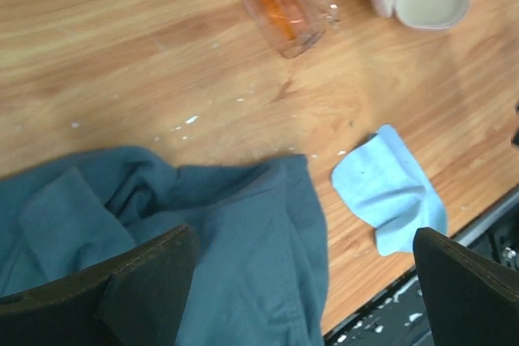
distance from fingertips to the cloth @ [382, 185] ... 8.2 in
